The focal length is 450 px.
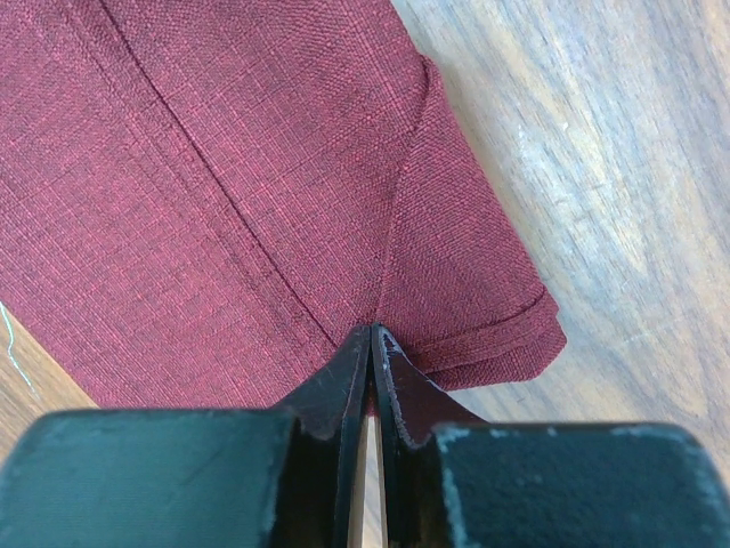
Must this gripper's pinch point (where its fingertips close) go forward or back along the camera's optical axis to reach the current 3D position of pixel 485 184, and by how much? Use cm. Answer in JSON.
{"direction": "back", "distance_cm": 2.6}

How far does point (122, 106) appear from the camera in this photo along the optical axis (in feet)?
0.431

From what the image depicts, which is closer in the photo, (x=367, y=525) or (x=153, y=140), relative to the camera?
(x=367, y=525)

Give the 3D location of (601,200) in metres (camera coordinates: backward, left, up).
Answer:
(-0.130, -0.066, 0.024)

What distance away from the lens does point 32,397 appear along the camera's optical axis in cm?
19.0

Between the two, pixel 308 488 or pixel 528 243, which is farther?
pixel 528 243

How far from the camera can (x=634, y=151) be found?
12.4 cm

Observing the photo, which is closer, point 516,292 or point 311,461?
point 311,461

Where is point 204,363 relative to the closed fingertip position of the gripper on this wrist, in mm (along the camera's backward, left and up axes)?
(-9, 58, -11)

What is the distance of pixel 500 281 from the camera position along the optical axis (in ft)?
0.418

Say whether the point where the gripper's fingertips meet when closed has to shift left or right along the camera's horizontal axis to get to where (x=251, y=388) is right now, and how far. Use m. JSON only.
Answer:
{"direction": "left", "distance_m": 0.042}

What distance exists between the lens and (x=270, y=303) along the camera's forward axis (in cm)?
14.8

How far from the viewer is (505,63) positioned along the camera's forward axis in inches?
4.75

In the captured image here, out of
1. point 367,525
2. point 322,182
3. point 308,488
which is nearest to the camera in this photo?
point 308,488

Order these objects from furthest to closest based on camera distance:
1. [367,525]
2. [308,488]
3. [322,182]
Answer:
[322,182] > [367,525] > [308,488]

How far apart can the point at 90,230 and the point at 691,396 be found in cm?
20.8

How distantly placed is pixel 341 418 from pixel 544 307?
7.9 cm

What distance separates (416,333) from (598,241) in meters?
0.061

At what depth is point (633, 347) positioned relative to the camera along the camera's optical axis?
0.145m

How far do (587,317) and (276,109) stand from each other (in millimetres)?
115

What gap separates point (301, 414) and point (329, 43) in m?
0.095

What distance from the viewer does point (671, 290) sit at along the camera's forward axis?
5.39 inches

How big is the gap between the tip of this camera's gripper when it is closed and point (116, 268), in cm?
8.8

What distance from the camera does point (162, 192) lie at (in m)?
0.140

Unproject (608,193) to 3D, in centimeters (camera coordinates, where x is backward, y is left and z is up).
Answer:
(-12.9, -6.8, 2.5)

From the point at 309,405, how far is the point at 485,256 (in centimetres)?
6.9

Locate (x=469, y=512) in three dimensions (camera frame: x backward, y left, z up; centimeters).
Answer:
(-3.0, -0.6, -1.5)
